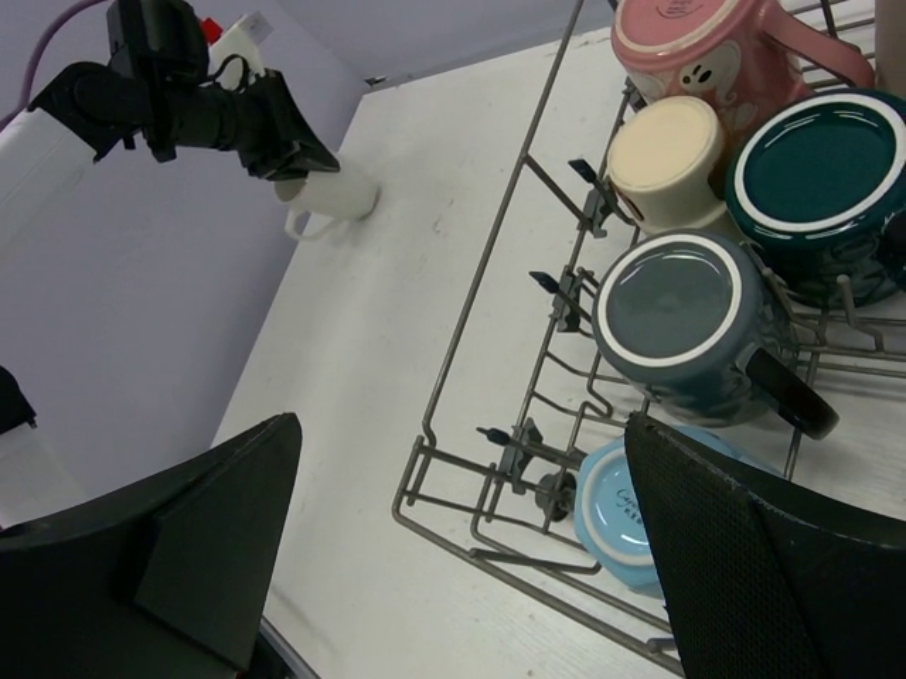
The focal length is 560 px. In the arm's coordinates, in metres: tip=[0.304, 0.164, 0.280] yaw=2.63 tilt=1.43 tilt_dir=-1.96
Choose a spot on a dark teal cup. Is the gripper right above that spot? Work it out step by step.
Dark teal cup: pixel (816, 184)
Going straight down, the gripper lands at: (746, 546)
Error right in the image ≈ 0.097 m
Error up in the image ≈ 0.130 m
Image right, in the arm's axes = (cos(yaw), sin(yaw)) = (cos(2.63), sin(2.63)) = (-0.872, 0.490)
Image up, in the arm's axes = (-sin(yaw), cos(yaw)) = (-0.490, -0.872)
Move = error right × image right + error up × image up = 0.097 × (-0.872, 0.490) + 0.130 × (-0.490, -0.872) = (-0.148, -0.066) m
New position = tip + move = (0.304, 0.164) + (-0.148, -0.066) = (0.156, 0.098) m
Distance to move = √((-0.148)² + (-0.066)²) = 0.162 m
Lined up (within 0.02 m)? 0.162 ≥ 0.02, so no
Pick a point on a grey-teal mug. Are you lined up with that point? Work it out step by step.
Grey-teal mug: pixel (694, 328)
Going straight down, the gripper lands at: (746, 546)
Error right in the image ≈ 0.032 m, after correcting for the viewing angle (in raw pixels, the point is left of the landing spot)
Error up in the image ≈ 0.076 m
Image right, in the arm's axes = (cos(yaw), sin(yaw)) = (cos(2.63), sin(2.63)) = (-0.872, 0.490)
Image up, in the arm's axes = (-sin(yaw), cos(yaw)) = (-0.490, -0.872)
Move = error right × image right + error up × image up = 0.032 × (-0.872, 0.490) + 0.076 × (-0.490, -0.872) = (-0.065, -0.051) m
New position = tip + move = (0.304, 0.164) + (-0.065, -0.051) = (0.239, 0.113) m
Distance to move = √((-0.065)² + (-0.051)²) = 0.083 m
Lined up (within 0.02 m)? 0.083 ≥ 0.02, so no
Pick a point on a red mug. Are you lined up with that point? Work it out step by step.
Red mug: pixel (728, 53)
Going straight down, the gripper lands at: (746, 546)
Error right in the image ≈ 0.084 m, after correcting for the viewing angle (in raw pixels, the point is left of the landing spot)
Error up in the image ≈ 0.223 m
Image right, in the arm's axes = (cos(yaw), sin(yaw)) = (cos(2.63), sin(2.63)) = (-0.872, 0.490)
Image up, in the arm's axes = (-sin(yaw), cos(yaw)) = (-0.490, -0.872)
Move = error right × image right + error up × image up = 0.084 × (-0.872, 0.490) + 0.223 × (-0.490, -0.872) = (-0.183, -0.153) m
New position = tip + move = (0.304, 0.164) + (-0.183, -0.153) = (0.121, 0.011) m
Distance to move = √((-0.183)² + (-0.153)²) = 0.239 m
Lined up (within 0.02 m)? 0.239 ≥ 0.02, so no
